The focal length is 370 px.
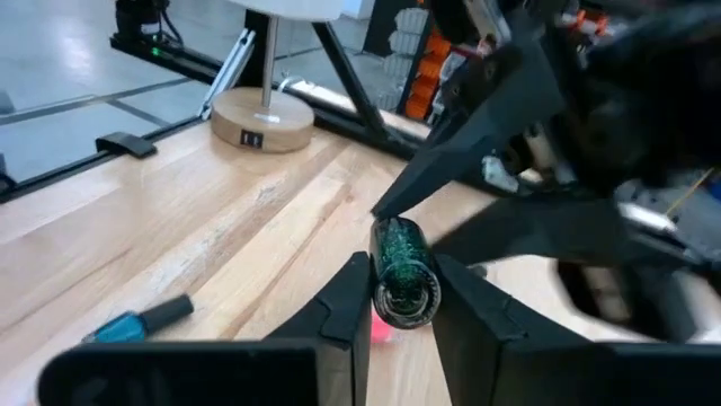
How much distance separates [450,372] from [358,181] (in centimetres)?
40.5

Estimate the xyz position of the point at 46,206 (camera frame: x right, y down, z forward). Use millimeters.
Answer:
(-271, 1, 309)

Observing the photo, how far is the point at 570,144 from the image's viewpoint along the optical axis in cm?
14.8

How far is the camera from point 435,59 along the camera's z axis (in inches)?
91.55

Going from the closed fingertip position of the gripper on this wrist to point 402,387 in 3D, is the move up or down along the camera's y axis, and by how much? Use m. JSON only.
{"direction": "down", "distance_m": 0.112}

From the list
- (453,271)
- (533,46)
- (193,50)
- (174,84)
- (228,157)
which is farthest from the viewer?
(174,84)

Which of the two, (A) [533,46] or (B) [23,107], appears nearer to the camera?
(A) [533,46]

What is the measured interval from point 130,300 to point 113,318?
1.7cm

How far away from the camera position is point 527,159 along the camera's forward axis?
166 millimetres

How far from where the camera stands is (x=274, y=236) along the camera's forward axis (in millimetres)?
354

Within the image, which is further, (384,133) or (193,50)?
(193,50)

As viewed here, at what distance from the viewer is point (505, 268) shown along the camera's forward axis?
40.6 centimetres

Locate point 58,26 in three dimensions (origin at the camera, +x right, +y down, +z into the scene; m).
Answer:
(-2.451, -1.441, 2.898)

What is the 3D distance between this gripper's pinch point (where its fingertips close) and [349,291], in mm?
35

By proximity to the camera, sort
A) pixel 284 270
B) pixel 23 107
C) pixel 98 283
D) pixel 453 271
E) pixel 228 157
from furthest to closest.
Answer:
1. pixel 23 107
2. pixel 228 157
3. pixel 284 270
4. pixel 98 283
5. pixel 453 271

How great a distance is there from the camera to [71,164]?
0.360 meters

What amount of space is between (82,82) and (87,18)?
1.537 metres

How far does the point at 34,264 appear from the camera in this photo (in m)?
0.262

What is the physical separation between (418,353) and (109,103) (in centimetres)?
252.4

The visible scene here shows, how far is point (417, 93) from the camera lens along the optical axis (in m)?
2.457

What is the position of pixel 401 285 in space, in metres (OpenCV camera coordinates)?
(0.010, 0.020, 0.089)

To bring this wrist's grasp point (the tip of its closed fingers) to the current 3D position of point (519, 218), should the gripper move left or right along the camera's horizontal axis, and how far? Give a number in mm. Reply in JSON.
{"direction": "right", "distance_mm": 51}

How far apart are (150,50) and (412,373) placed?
26.47 inches

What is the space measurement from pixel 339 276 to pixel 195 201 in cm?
32.4

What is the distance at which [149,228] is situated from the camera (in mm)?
320

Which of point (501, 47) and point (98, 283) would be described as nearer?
point (501, 47)

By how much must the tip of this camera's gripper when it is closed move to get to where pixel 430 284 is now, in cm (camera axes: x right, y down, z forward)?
(0.6, 0.1, -2.0)
